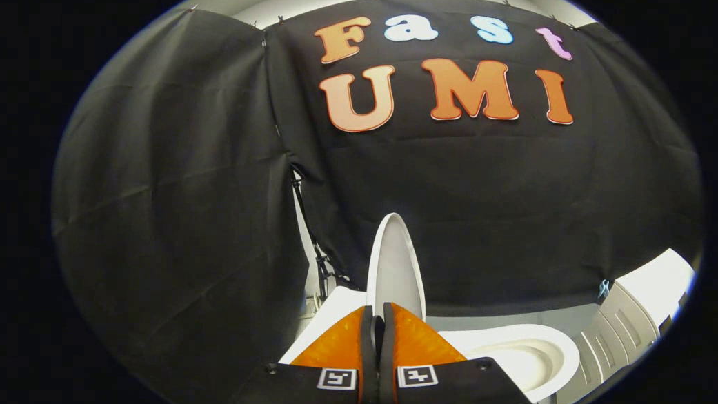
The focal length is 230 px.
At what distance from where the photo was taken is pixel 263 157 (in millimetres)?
927

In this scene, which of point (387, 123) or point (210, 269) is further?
point (387, 123)

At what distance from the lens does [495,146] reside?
0.815 metres

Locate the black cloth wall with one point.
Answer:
(171,187)

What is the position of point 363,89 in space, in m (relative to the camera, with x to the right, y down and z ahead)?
(0.007, -0.589, 0.909)

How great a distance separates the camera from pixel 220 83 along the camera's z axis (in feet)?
2.218

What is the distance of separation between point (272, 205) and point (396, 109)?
0.723 meters

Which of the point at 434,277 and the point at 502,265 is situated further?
the point at 434,277

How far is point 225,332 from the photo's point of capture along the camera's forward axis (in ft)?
1.978

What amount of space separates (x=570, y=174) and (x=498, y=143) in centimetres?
43.2

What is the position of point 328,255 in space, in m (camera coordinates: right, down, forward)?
(-0.182, 0.356, 1.285)

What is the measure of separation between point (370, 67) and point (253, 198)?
838 millimetres

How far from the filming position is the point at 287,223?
104.4 centimetres

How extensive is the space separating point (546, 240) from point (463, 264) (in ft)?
1.573

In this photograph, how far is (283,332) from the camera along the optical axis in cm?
88.3

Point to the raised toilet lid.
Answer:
(396, 263)

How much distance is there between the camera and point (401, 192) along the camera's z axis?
1.025 m

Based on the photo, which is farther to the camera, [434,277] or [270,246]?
[434,277]

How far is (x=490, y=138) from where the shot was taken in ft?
2.663
